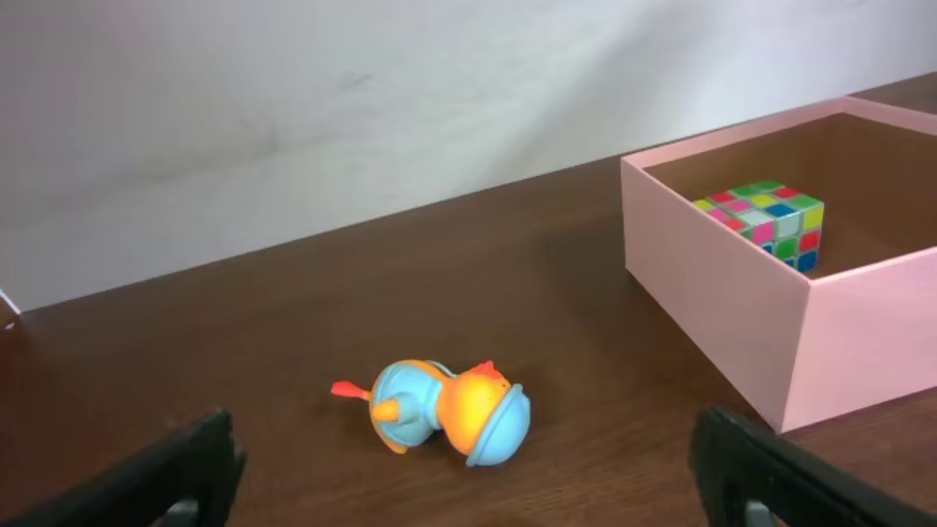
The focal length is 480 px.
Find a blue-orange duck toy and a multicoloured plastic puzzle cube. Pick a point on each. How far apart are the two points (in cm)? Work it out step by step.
Blue-orange duck toy: pixel (425, 400), depth ≈ 27.7 cm
Multicoloured plastic puzzle cube: pixel (766, 211), depth ≈ 34.0 cm
Difference across the image ≈ 26.7 cm
Depth difference = 34.0 − 27.7 = 6.3 cm
Total distance = √(difference across the image² + depth difference²) = √(26.7² + 6.3²) = 27.4 cm
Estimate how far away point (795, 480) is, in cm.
6.6
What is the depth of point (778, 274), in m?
0.220
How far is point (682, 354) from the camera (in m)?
0.316
